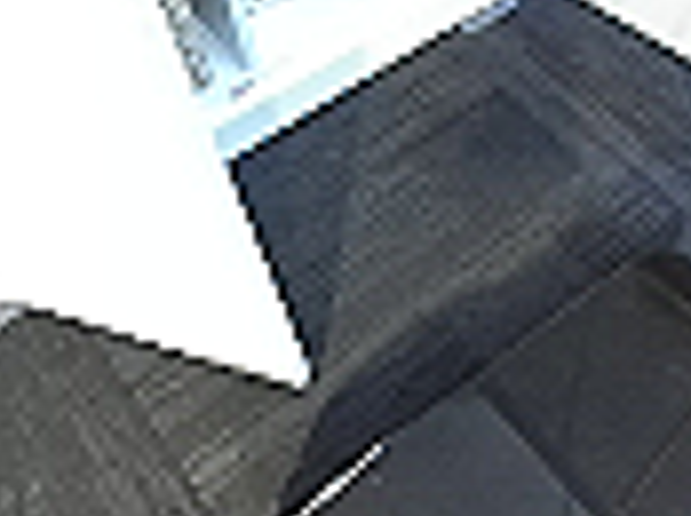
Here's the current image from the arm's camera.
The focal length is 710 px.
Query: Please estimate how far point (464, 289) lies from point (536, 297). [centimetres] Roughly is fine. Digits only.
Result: 8
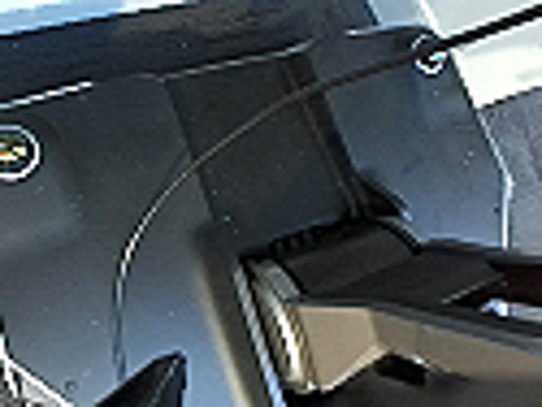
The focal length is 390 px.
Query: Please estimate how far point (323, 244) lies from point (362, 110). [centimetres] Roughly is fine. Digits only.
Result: 21
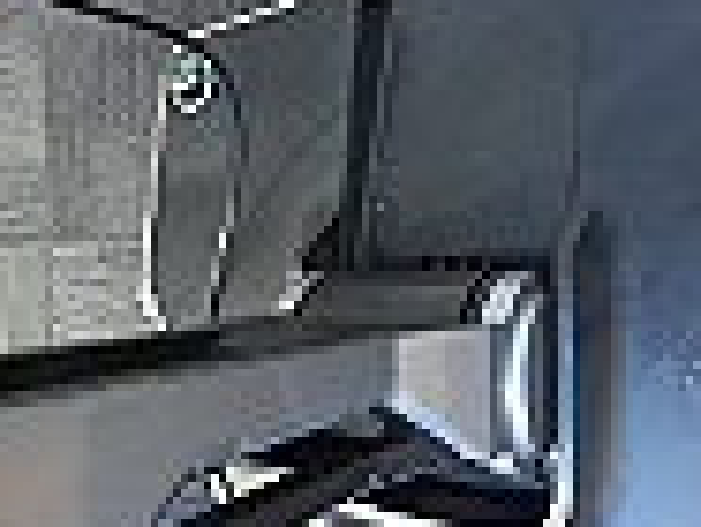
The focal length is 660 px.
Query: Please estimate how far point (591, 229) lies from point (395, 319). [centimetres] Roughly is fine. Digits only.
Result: 15
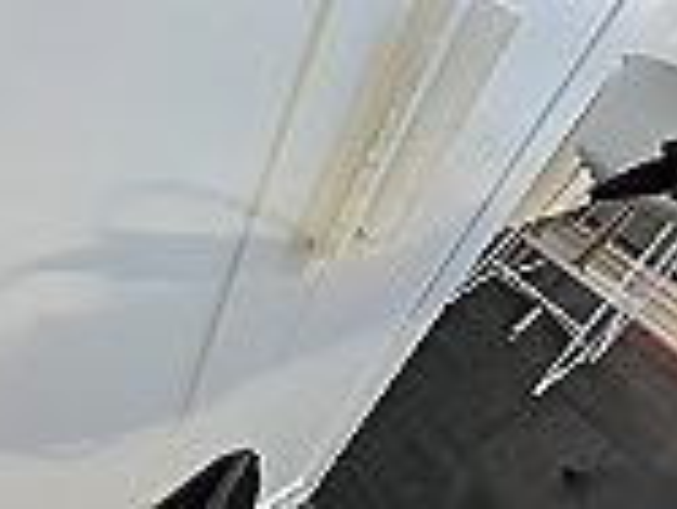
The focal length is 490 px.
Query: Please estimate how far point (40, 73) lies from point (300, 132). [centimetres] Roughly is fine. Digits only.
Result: 16
